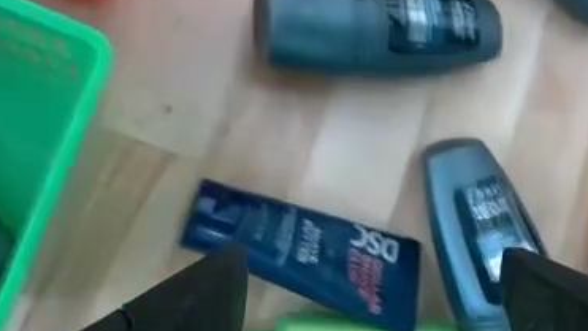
(1) Am I right that the dark-blue shave-butter tube at 341,262 is wider than 0.05 meters?
Solution: Nope
(2) How far away does the dark-blue shave-butter tube at 341,262 sit from the point where this was shot?
Solution: 0.210 meters
(3) Please, the length of the dark-blue shave-butter tube at 341,262?
Solution: 0.101 meters
(4) Depth to the grey roll-on bottle at 354,16, please.
Solution: 0.187 meters
(5) If you measured straight from the dark-blue shave-butter tube at 341,262 to the grey roll-on bottle at 354,16 with a ruler, what would you get?
Solution: 0.096 meters
